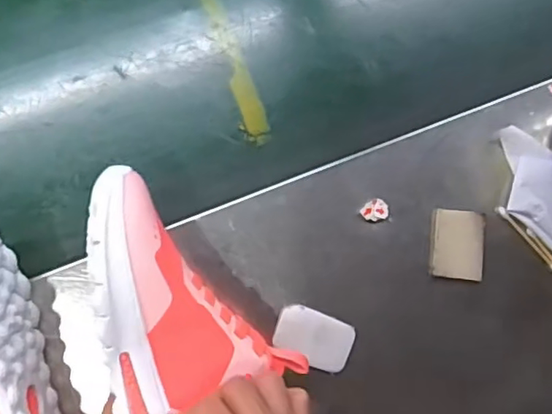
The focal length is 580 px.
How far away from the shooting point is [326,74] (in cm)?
49.4

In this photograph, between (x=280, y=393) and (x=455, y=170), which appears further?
(x=455, y=170)

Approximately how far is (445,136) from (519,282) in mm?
133

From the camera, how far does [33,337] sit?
0.395 m

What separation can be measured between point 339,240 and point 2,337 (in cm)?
24.5

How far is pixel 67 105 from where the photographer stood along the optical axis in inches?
18.20

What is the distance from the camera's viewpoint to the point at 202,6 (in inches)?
19.08

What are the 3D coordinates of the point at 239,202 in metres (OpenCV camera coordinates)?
(-0.028, -0.003, 0.445)

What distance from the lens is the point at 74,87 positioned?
0.464 metres

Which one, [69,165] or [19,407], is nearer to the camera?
[19,407]

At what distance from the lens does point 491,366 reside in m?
0.464

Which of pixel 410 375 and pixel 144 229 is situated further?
pixel 410 375

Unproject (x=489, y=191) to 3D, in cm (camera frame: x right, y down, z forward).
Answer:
(17.4, -1.3, 47.3)

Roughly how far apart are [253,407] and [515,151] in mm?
301

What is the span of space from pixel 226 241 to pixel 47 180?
151 mm

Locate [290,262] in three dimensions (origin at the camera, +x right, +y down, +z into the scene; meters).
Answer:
(0.012, 0.043, 0.451)

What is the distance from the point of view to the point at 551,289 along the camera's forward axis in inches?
18.76

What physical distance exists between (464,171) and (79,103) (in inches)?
12.41

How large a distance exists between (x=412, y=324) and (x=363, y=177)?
0.124 m

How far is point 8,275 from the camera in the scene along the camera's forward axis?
0.390 m
